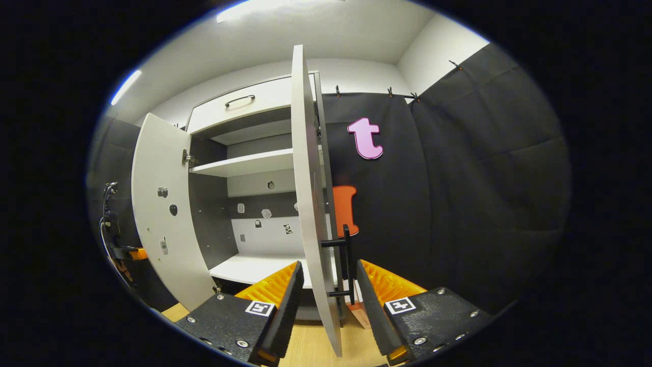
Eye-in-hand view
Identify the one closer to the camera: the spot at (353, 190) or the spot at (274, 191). spot at (274, 191)
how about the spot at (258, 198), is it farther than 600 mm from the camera no
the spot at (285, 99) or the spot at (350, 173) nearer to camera spot at (285, 99)
